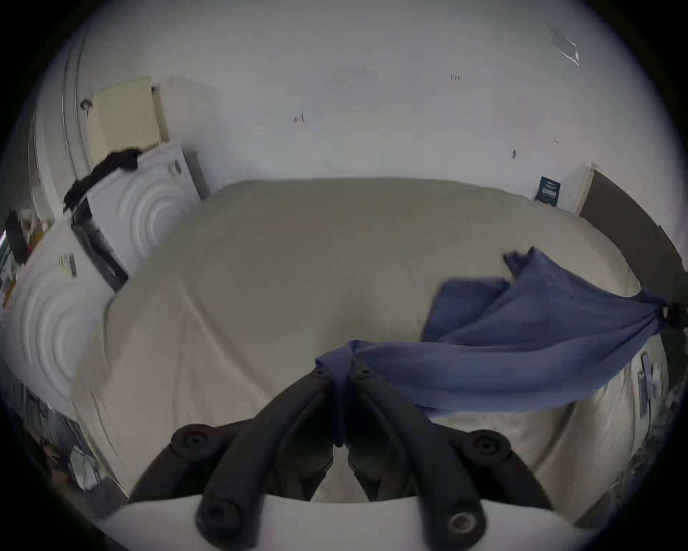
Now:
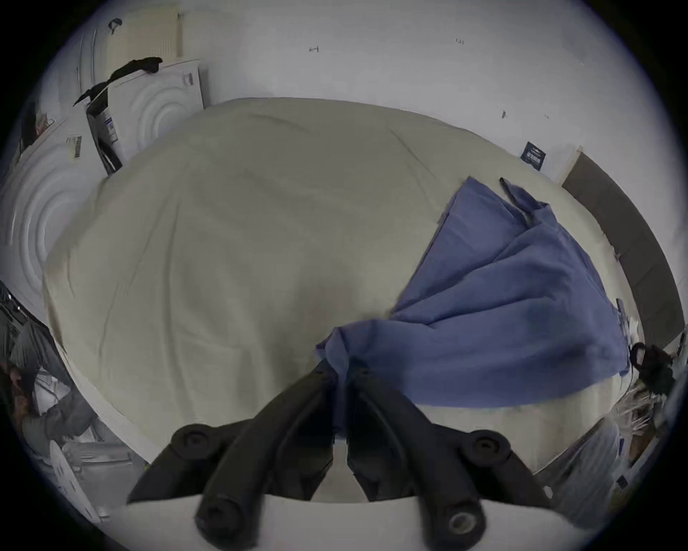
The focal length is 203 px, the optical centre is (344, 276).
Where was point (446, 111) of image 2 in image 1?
[453, 166]
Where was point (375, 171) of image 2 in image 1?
hidden
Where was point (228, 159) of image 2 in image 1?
[216, 359]
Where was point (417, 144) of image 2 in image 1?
[426, 279]
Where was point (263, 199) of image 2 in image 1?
hidden
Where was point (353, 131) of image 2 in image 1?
[348, 277]
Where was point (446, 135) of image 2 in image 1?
[459, 219]
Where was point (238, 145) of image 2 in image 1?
[222, 322]
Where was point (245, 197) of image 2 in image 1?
hidden
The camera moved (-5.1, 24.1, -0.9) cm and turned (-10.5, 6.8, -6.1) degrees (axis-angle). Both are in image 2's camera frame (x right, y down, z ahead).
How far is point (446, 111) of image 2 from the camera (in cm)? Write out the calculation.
In image 1: (453, 166)
Lens distortion: too large to triangulate
Estimated depth: about 69.3 cm
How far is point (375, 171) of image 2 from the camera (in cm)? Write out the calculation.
In image 1: hidden, so can't triangulate
Estimated depth: about 25.3 cm
